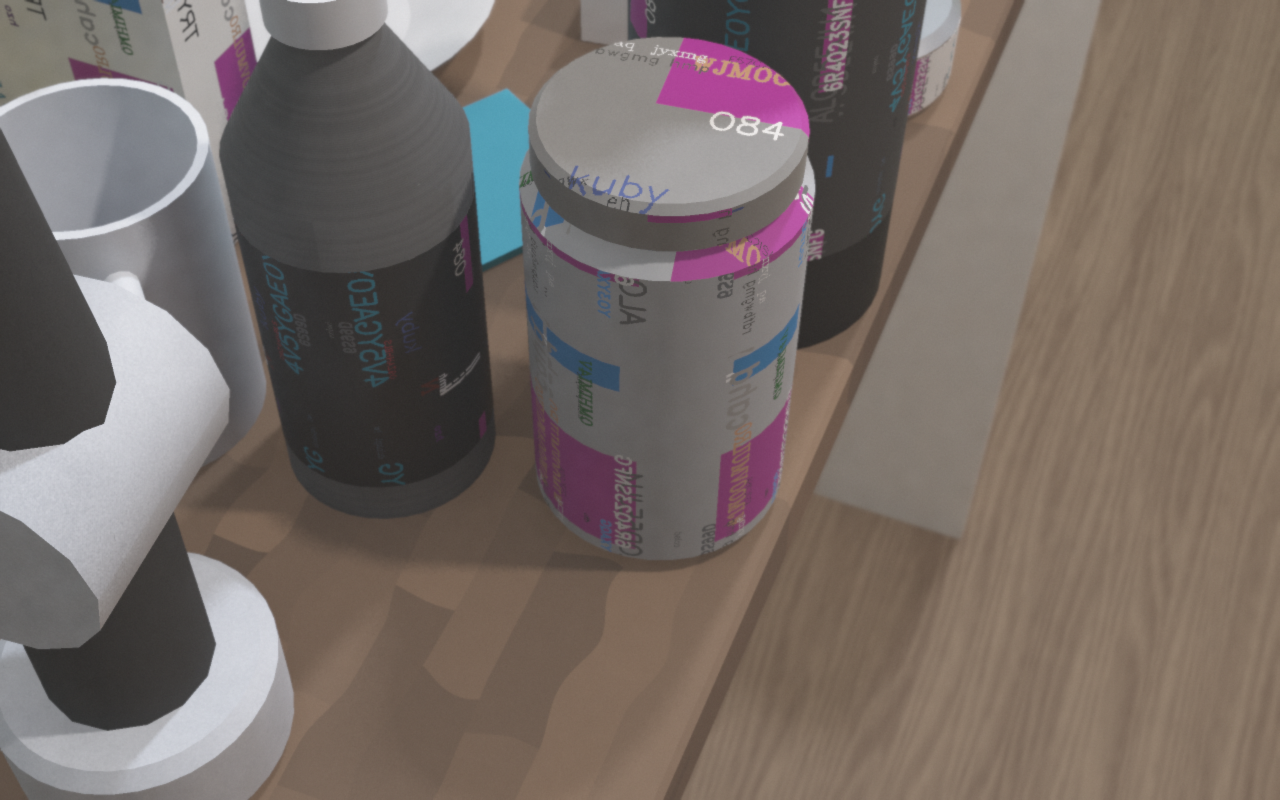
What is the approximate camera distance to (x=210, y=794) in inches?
16.01

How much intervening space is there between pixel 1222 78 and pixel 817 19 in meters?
1.723

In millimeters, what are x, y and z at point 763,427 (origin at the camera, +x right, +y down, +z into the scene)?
(34, 8, 446)

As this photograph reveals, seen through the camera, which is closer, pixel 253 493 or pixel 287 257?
pixel 287 257

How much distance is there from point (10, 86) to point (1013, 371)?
4.169 feet

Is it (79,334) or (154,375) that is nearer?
(79,334)

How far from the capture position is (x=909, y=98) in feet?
1.619

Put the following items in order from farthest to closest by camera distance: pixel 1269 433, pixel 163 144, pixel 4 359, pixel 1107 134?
pixel 1107 134, pixel 1269 433, pixel 163 144, pixel 4 359

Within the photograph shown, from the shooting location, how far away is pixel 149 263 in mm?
438

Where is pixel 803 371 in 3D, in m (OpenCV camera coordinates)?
(0.053, -0.009, 0.529)

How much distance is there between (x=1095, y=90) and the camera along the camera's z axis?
1981 millimetres

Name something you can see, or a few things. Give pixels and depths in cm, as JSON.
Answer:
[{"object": "bottle", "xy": [362, 260], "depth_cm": 41.0}]

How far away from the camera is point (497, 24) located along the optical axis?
0.656 metres

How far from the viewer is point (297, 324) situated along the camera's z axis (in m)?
0.430

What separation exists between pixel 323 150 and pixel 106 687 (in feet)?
0.452

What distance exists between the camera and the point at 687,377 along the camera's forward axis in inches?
16.28

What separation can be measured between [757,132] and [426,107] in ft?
0.272

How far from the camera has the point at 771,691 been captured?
140.9cm
